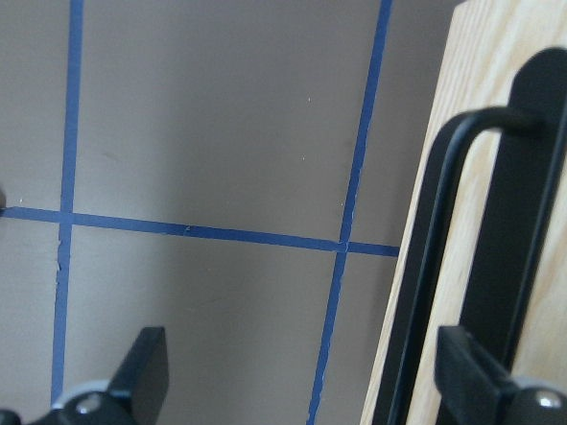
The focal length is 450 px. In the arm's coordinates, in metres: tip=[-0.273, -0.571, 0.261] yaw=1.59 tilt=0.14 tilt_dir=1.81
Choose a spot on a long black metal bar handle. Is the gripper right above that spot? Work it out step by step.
Long black metal bar handle: pixel (457, 134)
Where the gripper would land: (251, 227)
Offset right in the image ≈ 0.044 m
Offset up in the image ≈ 0.069 m
Image right, in the arm's axes = (cos(yaw), sin(yaw)) = (cos(1.59), sin(1.59)) = (-0.019, 1.000)
Image up, in the arm's axes = (-sin(yaw), cos(yaw)) = (-1.000, -0.019)
Move = offset right · image right + offset up · image up = 0.044 · (-0.019, 1.000) + 0.069 · (-1.000, -0.019) = (-0.070, 0.043) m
Goal = tip + move = (-0.273, -0.571) + (-0.070, 0.043) = (-0.343, -0.528) m
Distance to move = √((-0.070)² + 0.043²) = 0.082 m
Lined up (within 0.02 m)? 0.082 ≥ 0.02, so no
